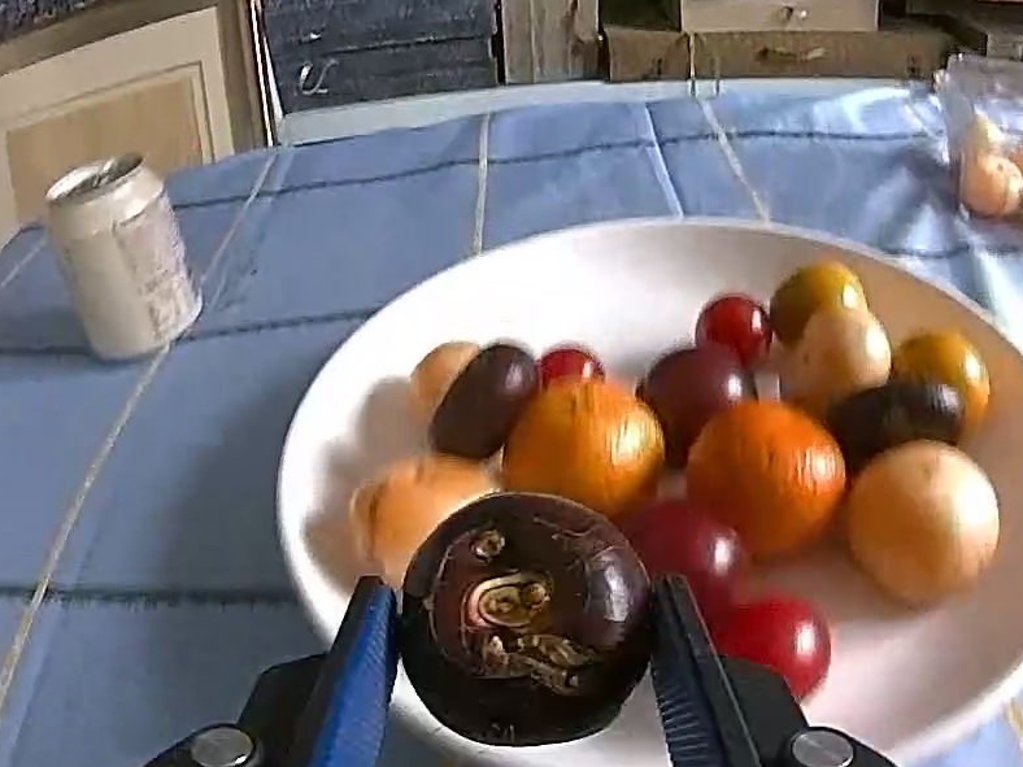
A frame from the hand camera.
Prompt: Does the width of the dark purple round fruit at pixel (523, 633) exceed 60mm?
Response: No

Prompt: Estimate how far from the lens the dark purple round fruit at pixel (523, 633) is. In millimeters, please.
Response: 110

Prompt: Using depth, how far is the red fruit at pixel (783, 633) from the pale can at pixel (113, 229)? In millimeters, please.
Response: 319

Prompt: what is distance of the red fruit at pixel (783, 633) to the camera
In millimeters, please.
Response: 175

